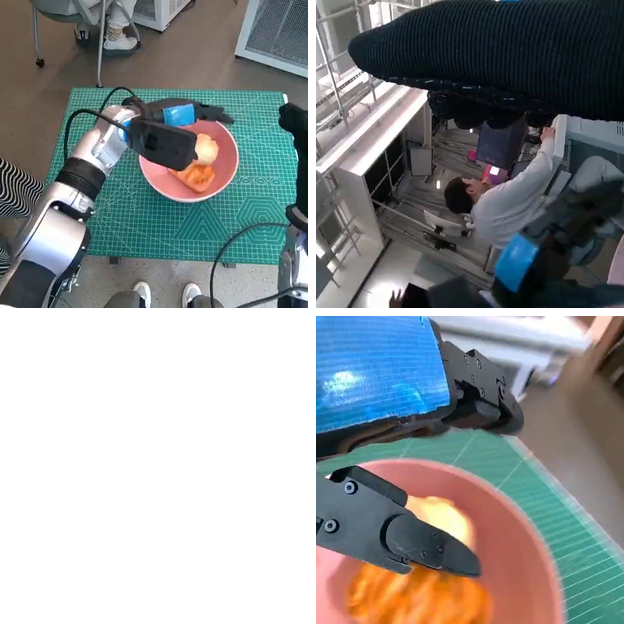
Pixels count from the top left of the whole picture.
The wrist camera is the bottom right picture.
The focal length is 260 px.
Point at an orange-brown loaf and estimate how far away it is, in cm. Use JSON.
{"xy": [419, 601], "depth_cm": 17.9}
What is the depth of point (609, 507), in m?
1.277
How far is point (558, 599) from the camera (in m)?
0.174
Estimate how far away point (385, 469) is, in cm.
22.6
